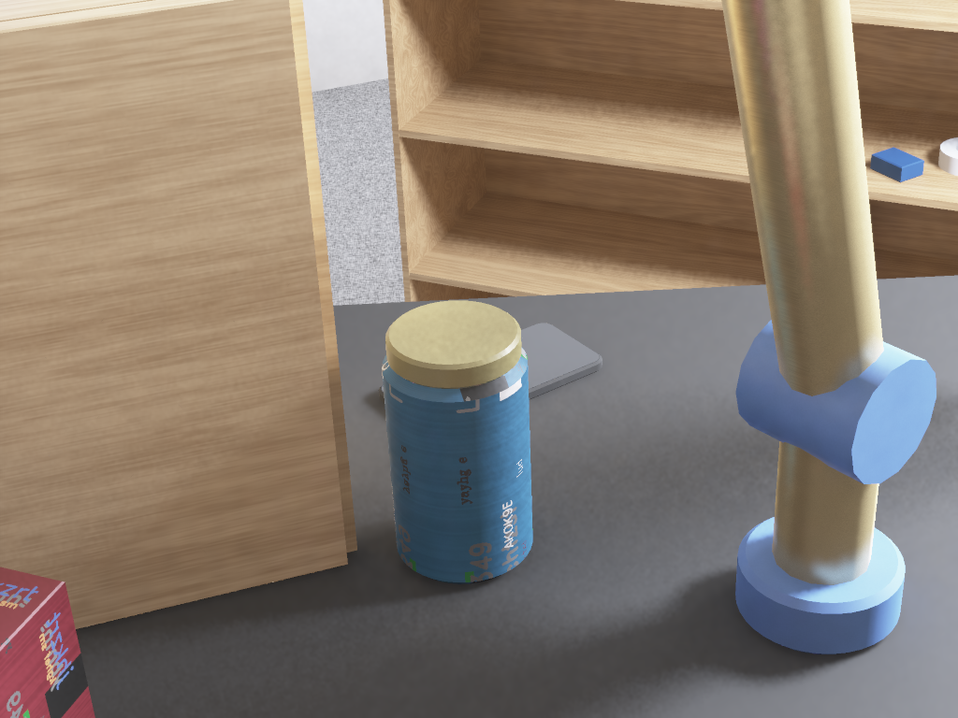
<question>From this vantage point, how far off is the jar at pixel 458,440?</question>
<answer>About 0.841 metres from the camera.</answer>
<question>am i right that the spot at pixel 277,126 is further from camera than the spot at pixel 683,210</question>
<answer>No</answer>
<question>Which has the lower depth value, the spot at pixel 9,96 or the spot at pixel 383,42?</question>
<answer>That's the spot at pixel 9,96.</answer>
<question>how far away is the spot at pixel 184,552 from the camera in this shot</question>
<answer>The spot at pixel 184,552 sits about 0.872 metres away.</answer>
<question>Estimate how far from the lens the spot at pixel 352,524 is.</question>
<answer>About 0.919 metres.</answer>
